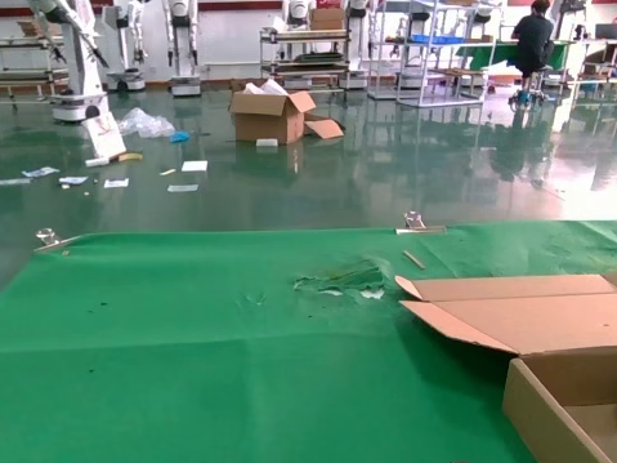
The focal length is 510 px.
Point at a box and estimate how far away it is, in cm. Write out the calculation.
Position in the image: (323, 18)
Edges: (312, 19), (344, 19)
Span in the image = 344 − 312 = 32 px
True span ≈ 31.5 cm
Depth = focal length × true span ÷ span in the image = 510 × 31.5 ÷ 32 = 502.0 cm
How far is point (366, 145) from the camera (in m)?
3.967
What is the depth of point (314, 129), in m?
4.192
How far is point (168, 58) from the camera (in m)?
5.618
